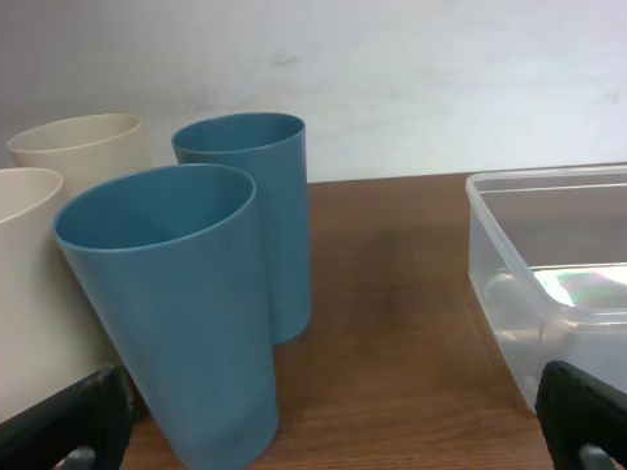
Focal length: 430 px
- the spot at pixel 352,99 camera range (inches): 23.1
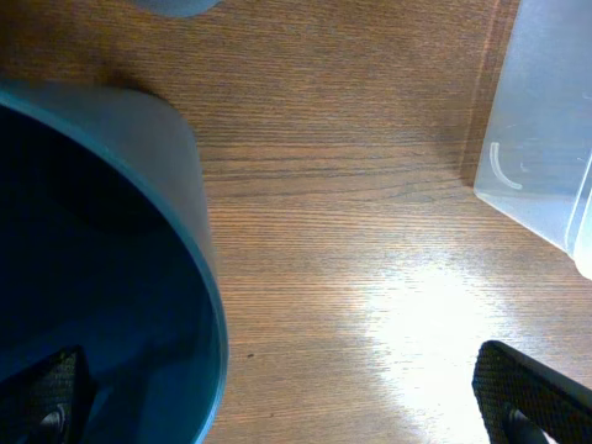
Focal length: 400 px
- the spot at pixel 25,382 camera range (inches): 2.8
